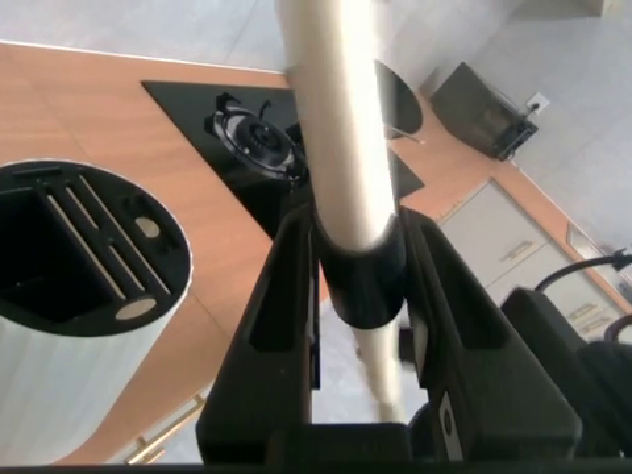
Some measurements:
**Question:** Estimate how far from the lens the stove @ (x=256, y=133) is. (in metres)
**Answer:** 0.865 m

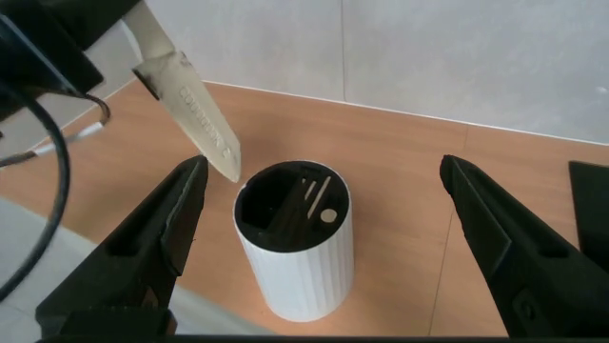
**Question:** Estimate how far from the lens the white holder @ (x=295, y=272) is. (in metres)
**Answer:** 0.365 m

